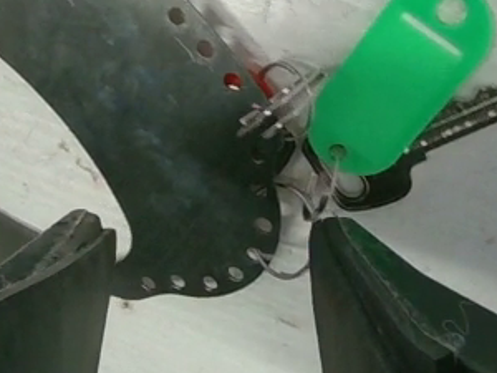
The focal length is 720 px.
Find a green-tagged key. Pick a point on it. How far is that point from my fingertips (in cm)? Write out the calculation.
Where the fingertips would meet: pixel (207, 223), depth ≈ 14.9 cm
Green-tagged key: pixel (424, 45), depth ≈ 14.6 cm
Forward = object depth - fingertip depth = 14.6 - 14.9 = -0.3 cm
Right of the fingertips ≈ 4.4 cm
Down from the fingertips ≈ -3.6 cm
Distance = √(forward² + right² + down²) = √((-0.3)² + 4.4² + (-3.6)²) = 5.7 cm
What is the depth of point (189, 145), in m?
0.175
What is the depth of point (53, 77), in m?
0.183
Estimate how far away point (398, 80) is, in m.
0.151
